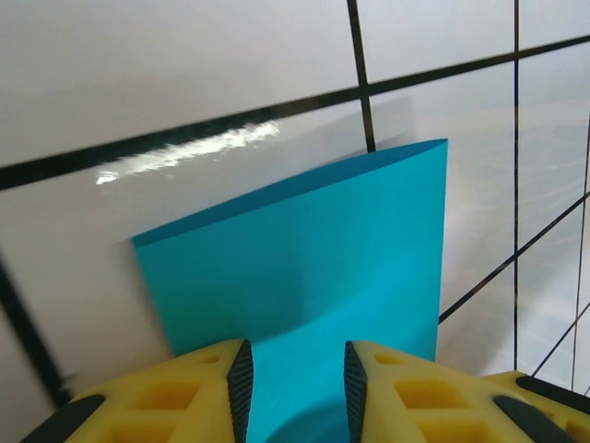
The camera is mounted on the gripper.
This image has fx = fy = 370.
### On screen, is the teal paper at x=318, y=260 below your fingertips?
No

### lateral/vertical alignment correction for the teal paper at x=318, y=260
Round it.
Right: 1 centimeter; up: 2 centimeters

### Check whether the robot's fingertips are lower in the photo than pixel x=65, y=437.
No

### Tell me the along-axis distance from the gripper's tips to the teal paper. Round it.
2 centimeters

